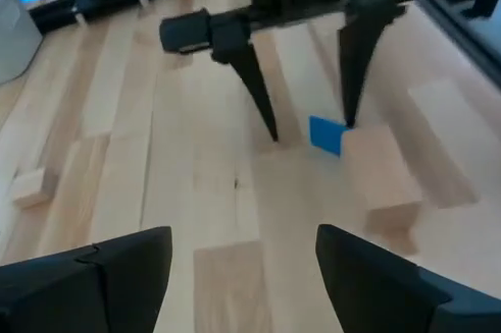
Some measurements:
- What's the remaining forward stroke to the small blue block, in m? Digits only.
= 0.136
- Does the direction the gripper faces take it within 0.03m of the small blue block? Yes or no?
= no
